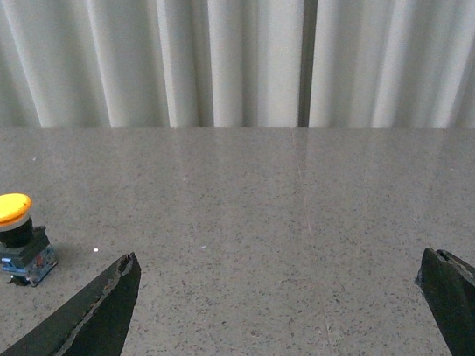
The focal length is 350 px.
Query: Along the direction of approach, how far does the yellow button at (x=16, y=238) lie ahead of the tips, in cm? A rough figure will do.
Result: 15 centimeters
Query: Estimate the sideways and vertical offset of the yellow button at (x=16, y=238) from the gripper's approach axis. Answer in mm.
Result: 195 millimeters to the left, 112 millimeters down
